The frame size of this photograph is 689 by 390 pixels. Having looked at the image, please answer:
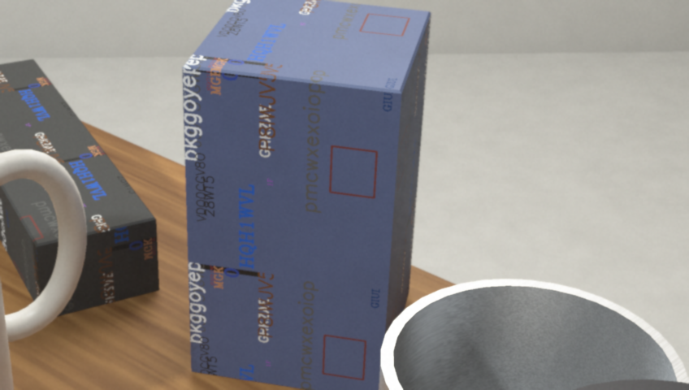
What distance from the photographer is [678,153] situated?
246.8 centimetres

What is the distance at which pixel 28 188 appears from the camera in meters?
0.505

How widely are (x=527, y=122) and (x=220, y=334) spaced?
7.120ft

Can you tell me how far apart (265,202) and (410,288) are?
0.393 ft

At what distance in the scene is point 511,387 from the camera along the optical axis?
363mm

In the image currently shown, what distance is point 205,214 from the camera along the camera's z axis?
42.4 cm

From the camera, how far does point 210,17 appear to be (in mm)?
2753

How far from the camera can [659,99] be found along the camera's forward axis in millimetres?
2691

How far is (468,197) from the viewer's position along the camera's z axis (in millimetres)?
2274

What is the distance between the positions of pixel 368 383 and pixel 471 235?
172.5 cm

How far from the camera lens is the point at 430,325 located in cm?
34.0

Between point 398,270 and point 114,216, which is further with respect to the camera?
point 114,216

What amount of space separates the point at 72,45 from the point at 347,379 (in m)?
2.416

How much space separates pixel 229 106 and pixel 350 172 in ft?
0.150

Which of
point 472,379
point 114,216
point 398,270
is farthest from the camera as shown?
point 114,216

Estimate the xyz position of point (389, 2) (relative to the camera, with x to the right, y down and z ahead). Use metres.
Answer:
(0.104, -0.444, 2.785)

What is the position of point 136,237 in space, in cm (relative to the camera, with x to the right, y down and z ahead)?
(-8.4, 1.7, 48.8)

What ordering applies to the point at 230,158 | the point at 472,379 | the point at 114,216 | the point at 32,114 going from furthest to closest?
the point at 32,114 → the point at 114,216 → the point at 230,158 → the point at 472,379

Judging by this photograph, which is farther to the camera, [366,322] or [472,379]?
[366,322]

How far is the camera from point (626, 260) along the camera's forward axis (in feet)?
6.907

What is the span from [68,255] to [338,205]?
0.102 m

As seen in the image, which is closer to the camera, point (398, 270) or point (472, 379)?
point (472, 379)

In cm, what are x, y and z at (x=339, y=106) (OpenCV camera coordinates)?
(-0.2, -2.9, 39.3)
